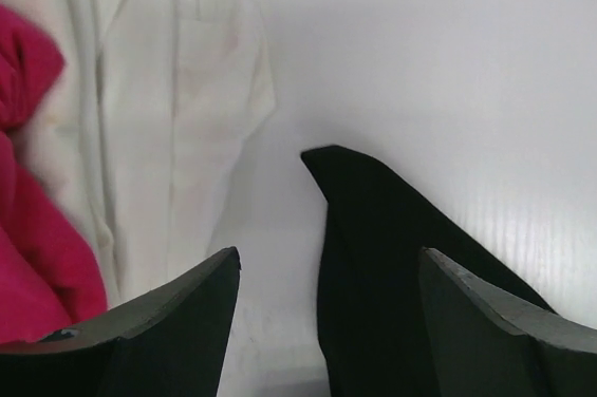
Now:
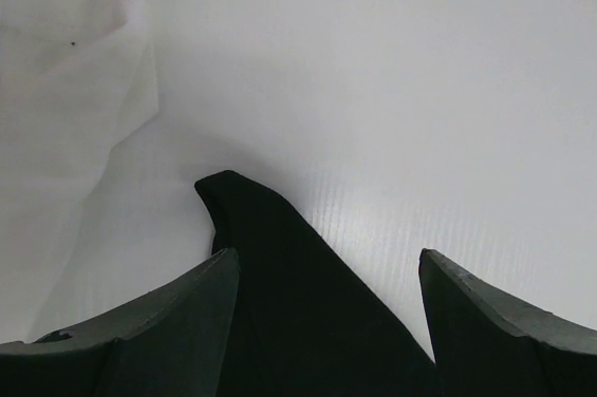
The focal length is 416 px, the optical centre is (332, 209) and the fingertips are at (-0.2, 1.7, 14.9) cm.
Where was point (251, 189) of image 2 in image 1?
[351, 158]
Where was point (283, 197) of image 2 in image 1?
[385, 164]
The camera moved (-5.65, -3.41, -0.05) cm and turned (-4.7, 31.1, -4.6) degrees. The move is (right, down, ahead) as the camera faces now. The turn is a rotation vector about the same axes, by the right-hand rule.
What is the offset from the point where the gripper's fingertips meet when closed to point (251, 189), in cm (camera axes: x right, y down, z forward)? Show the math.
Match in image 1: (351, 158)
Lens distortion: small
Corrected for the turn = (351, 158) rotated by (4.7, -31.1, 4.6) degrees = (111, 105)
Disparity in x = 111 - 251 = -140 px
Pixels from centre = 111 - 332 = -221 px
Depth = (focal length * move right - pixels from centre * move ahead) / disparity = (416 * (-5.65) - (-221) * (-0.05)) / (-140) = (-2350.4 - 11.05) / (-140) = -2361.45 / (-140) = 16.9 cm
Right of the camera = (x - centre x) * depth / focal length = (251 - 332) * 16.9 / 416 = -3.3 cm
Down from the camera = (y - centre y) * depth / focal length = (189 - 209) * 16.9 / 416 = -0.8 cm
Offset = (right, down, depth) - fingertips = (-3.3, -0.8, 16.9) - (-0.2, 1.7, 14.9) = (-3.1, -2.5, 2.0) cm
If I closed now, would that point be between the fingertips? no
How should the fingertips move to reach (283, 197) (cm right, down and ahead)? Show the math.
Match in image 1: (385, 164)
Lens distortion: small
Corrected for the turn = (385, 164) rotated by (4.7, -31.1, 4.6) degrees = (153, 118)
Disparity in x = 153 - 283 = -130 px
Pixels from centre = 153 - 332 = -179 px
Depth = (focal length * move right - pixels from centre * move ahead) / disparity = (416 * (-5.65) - (-179) * (-0.05)) / (-130) = (-2350.4 - 8.95) / (-130) = -2359.35 / (-130) = 18.1 cm
Right of the camera = (x - centre x) * depth / focal length = (283 - 332) * 18.1 / 416 = -2.1 cm
Down from the camera = (y - centre y) * depth / focal length = (197 - 209) * 18.1 / 416 = -0.5 cm
Offset = (right, down, depth) - fingertips = (-2.1, -0.5, 18.1) - (-0.2, 1.7, 14.9) = (-1.9, -2.2, 3.2) cm
If I closed now, would that point be between the fingertips? no
